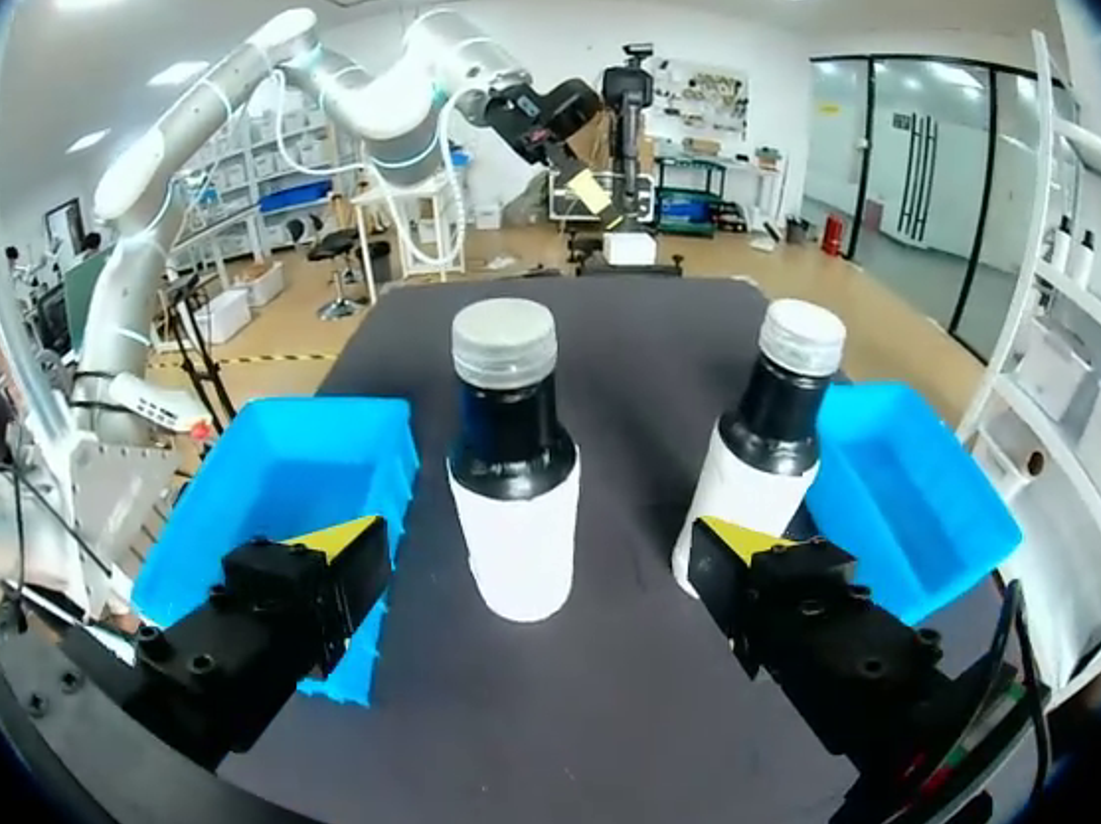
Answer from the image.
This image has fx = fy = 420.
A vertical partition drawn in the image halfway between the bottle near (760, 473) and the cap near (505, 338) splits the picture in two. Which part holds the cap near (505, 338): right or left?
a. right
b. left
b
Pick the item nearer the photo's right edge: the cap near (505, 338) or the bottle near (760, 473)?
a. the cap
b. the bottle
b
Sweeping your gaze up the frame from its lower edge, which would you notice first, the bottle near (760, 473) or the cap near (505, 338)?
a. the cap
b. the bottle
b
